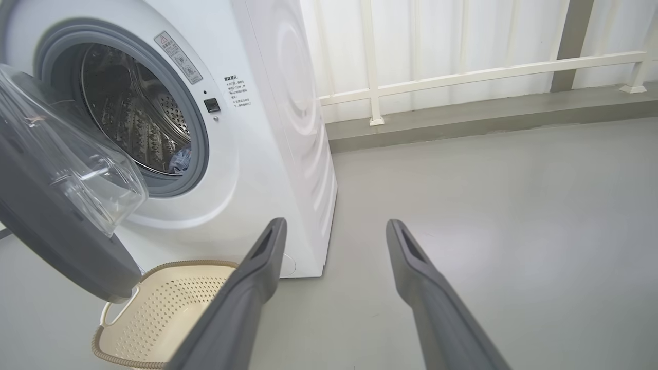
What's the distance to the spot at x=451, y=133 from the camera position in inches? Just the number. 42.1
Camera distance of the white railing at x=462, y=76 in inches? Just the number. 41.7
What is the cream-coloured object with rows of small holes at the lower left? A laundry basket
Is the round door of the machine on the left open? Yes, it's open
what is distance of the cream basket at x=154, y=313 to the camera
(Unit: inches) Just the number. 22.1
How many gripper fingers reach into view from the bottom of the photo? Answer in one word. Two
